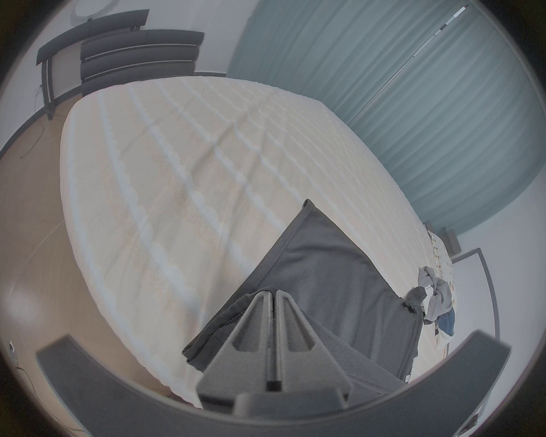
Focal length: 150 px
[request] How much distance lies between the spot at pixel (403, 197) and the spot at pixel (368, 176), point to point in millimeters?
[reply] roughly 579mm
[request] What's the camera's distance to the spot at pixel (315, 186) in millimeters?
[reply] roughly 315mm
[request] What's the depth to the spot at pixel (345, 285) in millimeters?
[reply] roughly 225mm
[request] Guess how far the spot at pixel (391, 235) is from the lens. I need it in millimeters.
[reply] roughly 421mm
